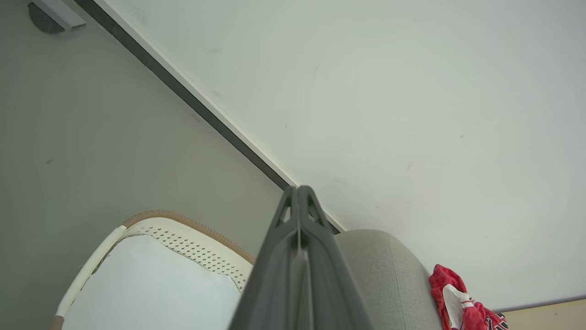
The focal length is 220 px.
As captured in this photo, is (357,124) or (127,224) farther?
(357,124)

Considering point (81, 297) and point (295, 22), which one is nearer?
point (81, 297)

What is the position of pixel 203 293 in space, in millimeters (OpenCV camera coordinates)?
(-178, 235, 436)

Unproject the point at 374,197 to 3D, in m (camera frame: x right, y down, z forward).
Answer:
(0.308, 0.086, 0.841)

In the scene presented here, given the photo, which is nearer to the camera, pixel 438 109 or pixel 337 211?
pixel 438 109

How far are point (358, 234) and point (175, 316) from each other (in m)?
0.494

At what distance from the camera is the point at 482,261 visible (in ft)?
3.322

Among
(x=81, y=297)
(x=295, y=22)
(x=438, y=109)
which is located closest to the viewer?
(x=81, y=297)

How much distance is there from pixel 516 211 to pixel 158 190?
1.174m

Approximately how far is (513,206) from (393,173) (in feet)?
1.551

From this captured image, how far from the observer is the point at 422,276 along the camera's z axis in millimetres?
600

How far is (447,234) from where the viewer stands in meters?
0.926

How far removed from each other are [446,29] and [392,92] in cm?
17.0

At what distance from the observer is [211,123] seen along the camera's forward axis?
2.360 feet

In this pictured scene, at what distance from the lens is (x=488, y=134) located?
627 millimetres

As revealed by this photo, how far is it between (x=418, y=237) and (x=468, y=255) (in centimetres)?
28.7

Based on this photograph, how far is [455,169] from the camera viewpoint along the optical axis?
2.347ft

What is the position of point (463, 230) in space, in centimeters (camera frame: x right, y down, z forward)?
(70.3, 23.0, 89.6)

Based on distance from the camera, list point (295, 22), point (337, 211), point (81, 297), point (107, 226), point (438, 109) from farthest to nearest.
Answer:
point (337, 211) → point (438, 109) → point (295, 22) → point (107, 226) → point (81, 297)

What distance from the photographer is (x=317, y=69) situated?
576mm

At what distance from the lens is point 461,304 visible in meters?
0.514

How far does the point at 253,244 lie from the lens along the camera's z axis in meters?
0.657

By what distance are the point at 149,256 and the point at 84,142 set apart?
270mm
